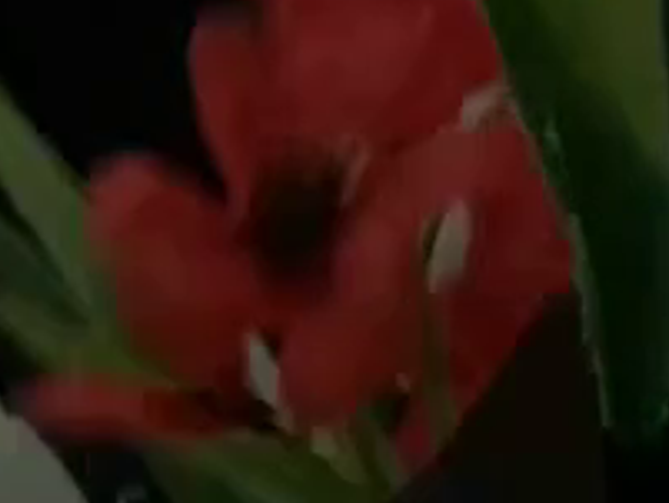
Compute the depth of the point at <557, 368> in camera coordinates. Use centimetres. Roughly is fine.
8
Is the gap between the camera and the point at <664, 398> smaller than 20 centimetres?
Yes.
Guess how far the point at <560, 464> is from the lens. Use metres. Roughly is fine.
0.07
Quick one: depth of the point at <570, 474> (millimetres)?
68
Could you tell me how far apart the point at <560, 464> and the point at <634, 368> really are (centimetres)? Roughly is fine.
2
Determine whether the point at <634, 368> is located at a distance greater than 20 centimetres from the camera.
No.
